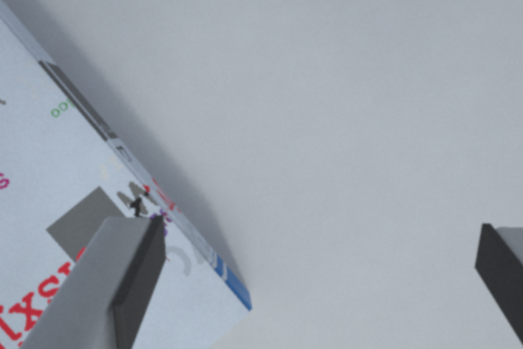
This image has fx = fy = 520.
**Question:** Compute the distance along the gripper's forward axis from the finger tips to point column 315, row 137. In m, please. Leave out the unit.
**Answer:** 0.047

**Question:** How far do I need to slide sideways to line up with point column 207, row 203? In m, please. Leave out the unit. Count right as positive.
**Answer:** -0.030

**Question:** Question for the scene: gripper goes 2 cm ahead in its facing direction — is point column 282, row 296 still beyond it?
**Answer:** yes

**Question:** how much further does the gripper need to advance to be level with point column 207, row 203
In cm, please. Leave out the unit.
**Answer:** 3.7

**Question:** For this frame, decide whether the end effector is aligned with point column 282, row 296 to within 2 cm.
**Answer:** no

